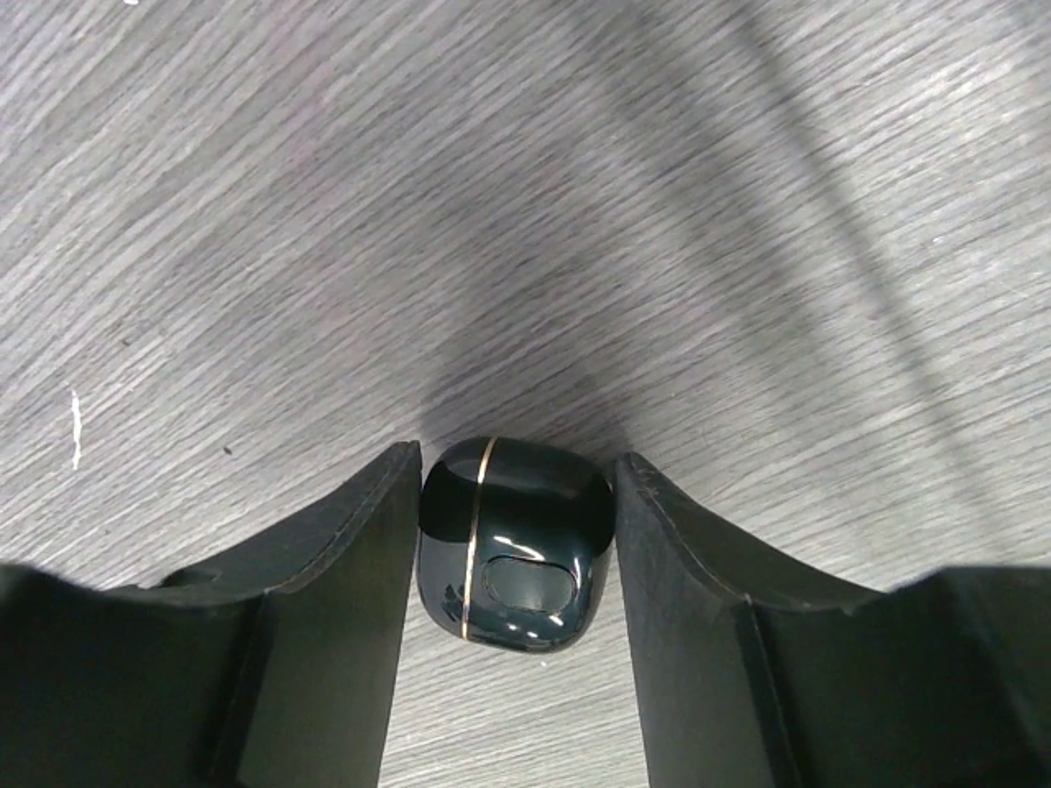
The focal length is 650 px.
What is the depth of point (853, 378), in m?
0.133
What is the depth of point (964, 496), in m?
0.138
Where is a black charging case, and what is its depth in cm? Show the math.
Pixel: (513, 550)
Endpoints: (491, 646), (532, 444)
Span in the image = sqrt((532 - 491)^2 + (646 - 444)^2) = 206 px
True span: about 4.6 cm
Distance from the camera = focal length * true span / span in the image = 650 * 4.6 / 206 = 14.5 cm
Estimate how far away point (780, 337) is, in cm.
13.2
